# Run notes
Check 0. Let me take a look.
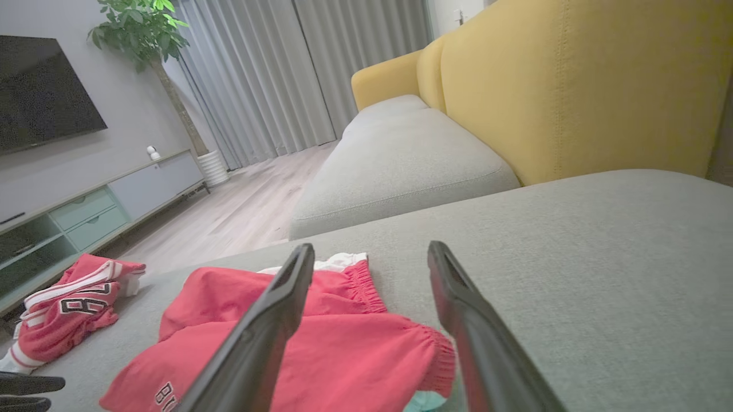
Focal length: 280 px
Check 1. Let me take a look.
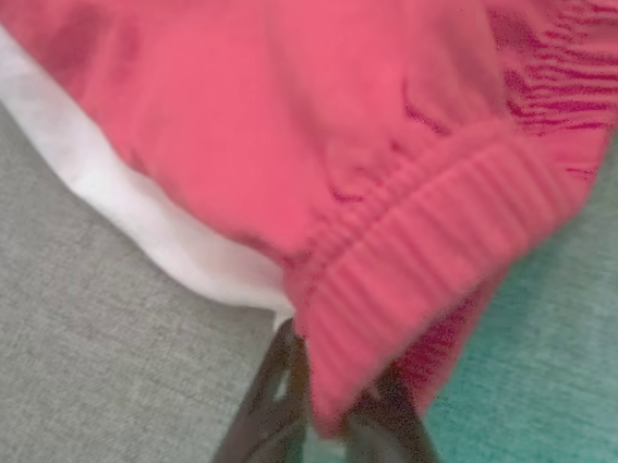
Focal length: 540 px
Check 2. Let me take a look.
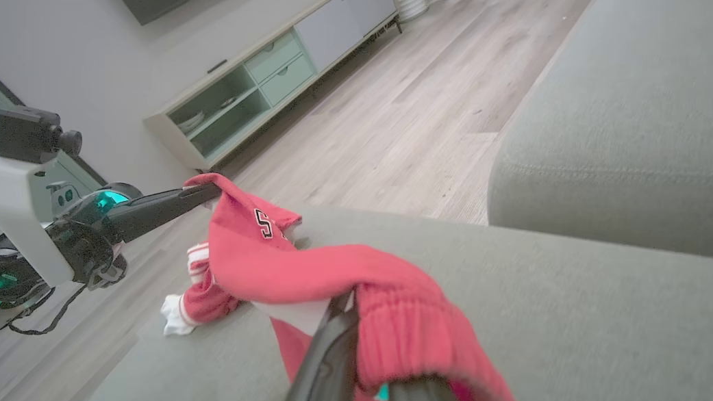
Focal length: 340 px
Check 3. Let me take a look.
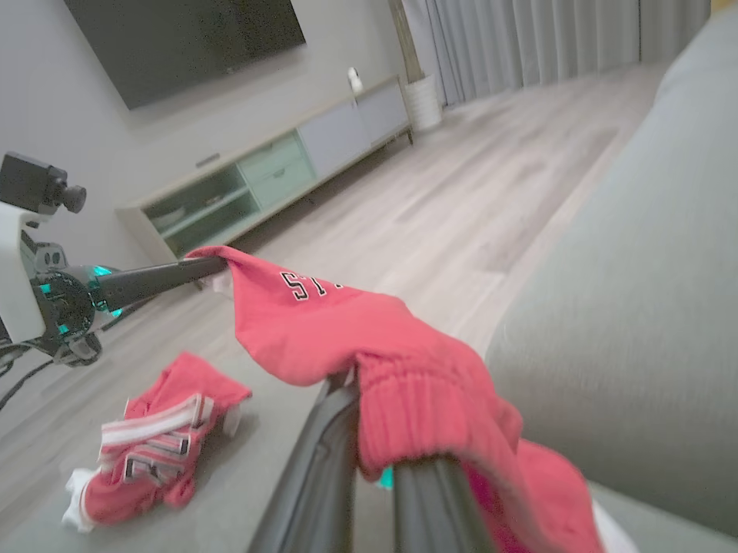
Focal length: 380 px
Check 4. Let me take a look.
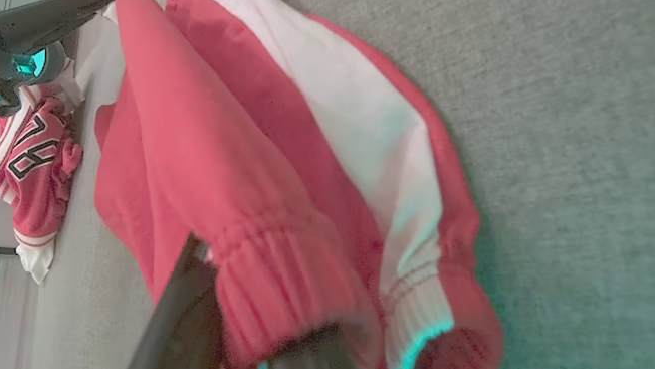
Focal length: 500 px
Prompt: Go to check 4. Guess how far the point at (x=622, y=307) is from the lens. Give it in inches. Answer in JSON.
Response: {"estimate_in": 4.6}

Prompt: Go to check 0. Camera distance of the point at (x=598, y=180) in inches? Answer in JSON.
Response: {"estimate_in": 15.7}

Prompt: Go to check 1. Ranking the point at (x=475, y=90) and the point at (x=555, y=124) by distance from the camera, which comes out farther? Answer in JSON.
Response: {"estimate": "point at (x=555, y=124)"}

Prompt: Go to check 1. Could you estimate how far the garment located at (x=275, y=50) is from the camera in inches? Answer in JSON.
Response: {"estimate_in": 4.3}

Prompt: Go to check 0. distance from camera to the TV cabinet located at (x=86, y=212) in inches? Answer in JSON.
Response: {"estimate_in": 73.0}

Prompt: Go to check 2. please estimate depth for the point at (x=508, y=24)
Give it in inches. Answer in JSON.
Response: {"estimate_in": 77.7}

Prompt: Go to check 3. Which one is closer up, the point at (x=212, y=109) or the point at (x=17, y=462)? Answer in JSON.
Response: {"estimate": "point at (x=17, y=462)"}

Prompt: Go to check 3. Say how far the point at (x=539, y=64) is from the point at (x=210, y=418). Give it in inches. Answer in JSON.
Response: {"estimate_in": 147.6}

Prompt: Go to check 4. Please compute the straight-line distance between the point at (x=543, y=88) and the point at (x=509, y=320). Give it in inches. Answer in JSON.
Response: {"estimate_in": 2.3}

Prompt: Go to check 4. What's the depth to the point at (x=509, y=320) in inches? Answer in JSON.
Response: {"estimate_in": 5.2}

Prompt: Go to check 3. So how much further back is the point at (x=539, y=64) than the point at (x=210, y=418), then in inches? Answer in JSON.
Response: {"estimate_in": 110.9}

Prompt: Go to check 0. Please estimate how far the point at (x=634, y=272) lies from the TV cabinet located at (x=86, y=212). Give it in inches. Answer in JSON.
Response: {"estimate_in": 105.8}

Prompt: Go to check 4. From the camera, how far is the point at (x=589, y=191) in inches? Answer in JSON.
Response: {"estimate_in": 4.8}

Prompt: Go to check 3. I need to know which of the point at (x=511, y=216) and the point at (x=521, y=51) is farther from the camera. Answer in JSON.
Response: {"estimate": "point at (x=521, y=51)"}

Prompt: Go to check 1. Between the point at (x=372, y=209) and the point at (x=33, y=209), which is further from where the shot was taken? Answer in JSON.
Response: {"estimate": "point at (x=33, y=209)"}

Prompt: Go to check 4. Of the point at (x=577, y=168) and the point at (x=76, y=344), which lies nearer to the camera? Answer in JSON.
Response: {"estimate": "point at (x=577, y=168)"}

